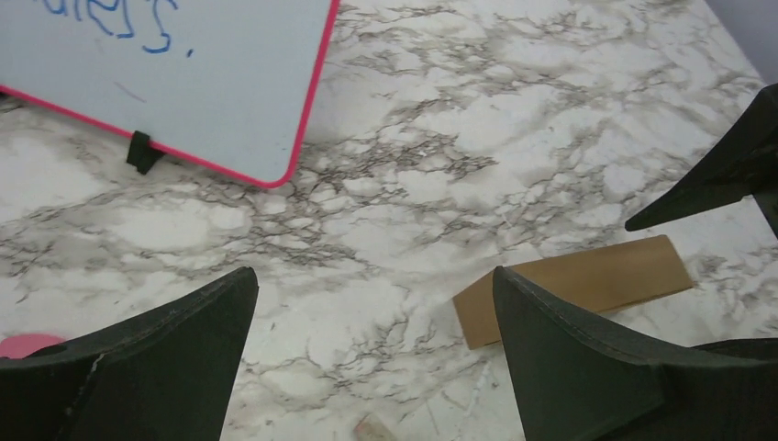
In the photo, does the whiteboard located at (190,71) appear to the left of the hand?
yes
need to line the fingers up with the cardboard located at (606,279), which way, left or right?
right
